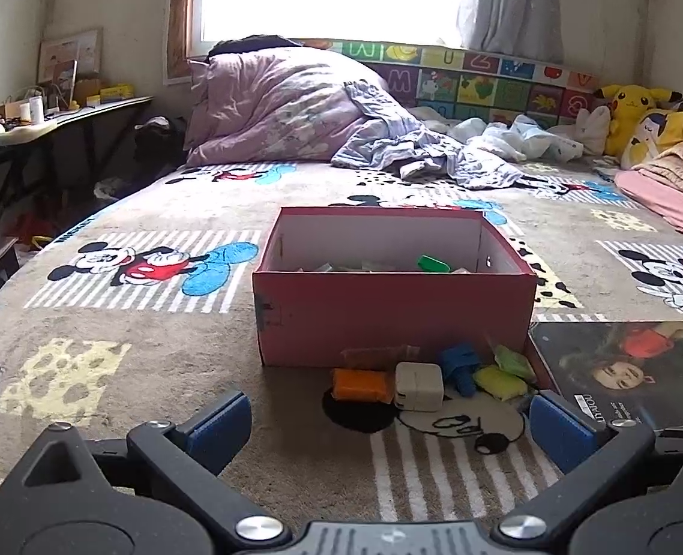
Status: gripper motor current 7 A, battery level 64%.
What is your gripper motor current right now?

My gripper motor current is 7 A.

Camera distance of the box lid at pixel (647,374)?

37.6 centimetres

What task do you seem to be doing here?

Possibly sorting small items into a box.

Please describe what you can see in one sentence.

An open pinkish-red box sits on a bed with a Mickey Mouse cover, with several small items in front of it, a dark panel with a woman's face on it to the right, and pillows and yellow plush toys behind.

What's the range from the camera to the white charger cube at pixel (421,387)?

38.6 centimetres

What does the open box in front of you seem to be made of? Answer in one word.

Cardboard

